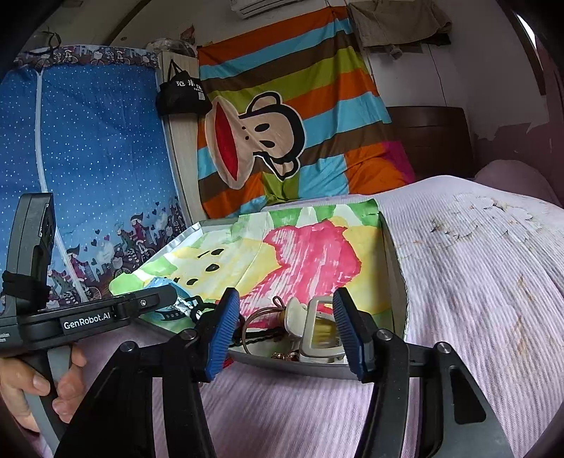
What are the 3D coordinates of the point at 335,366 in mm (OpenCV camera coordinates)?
(33, 82, 118)

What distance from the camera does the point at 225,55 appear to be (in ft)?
3.966

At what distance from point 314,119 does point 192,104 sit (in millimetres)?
780

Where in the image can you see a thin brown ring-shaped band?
[263, 314]

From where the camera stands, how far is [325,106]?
3.955ft

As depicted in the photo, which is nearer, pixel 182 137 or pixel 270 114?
pixel 182 137

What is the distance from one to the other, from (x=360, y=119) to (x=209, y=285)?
4.278 ft

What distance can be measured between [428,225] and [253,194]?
1061mm

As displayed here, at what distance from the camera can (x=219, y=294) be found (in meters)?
0.256

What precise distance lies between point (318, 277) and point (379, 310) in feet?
0.285

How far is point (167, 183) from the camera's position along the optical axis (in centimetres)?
104.3

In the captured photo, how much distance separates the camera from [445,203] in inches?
10.49

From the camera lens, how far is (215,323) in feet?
0.268

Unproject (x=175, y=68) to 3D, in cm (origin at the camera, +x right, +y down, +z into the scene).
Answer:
(-72.7, -114.2, 98.4)

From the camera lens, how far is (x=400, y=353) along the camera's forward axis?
2.40 inches

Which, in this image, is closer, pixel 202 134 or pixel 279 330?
pixel 279 330

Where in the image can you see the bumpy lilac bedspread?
(476, 282)

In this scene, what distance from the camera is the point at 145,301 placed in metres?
0.140

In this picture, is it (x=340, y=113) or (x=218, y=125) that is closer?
(x=340, y=113)

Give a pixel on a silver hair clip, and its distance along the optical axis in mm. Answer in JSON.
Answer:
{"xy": [319, 335], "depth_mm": 165}
